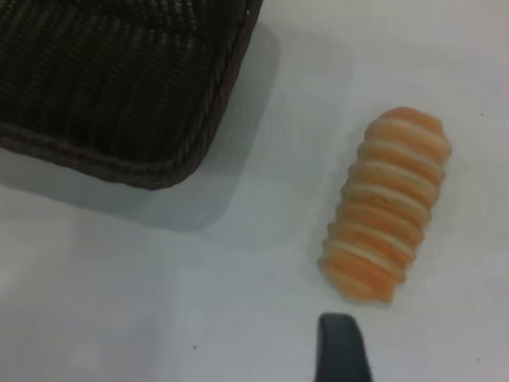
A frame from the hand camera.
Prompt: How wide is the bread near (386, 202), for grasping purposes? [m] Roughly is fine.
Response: 0.06

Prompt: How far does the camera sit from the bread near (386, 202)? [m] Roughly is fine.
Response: 0.39

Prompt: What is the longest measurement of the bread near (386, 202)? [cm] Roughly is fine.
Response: 15

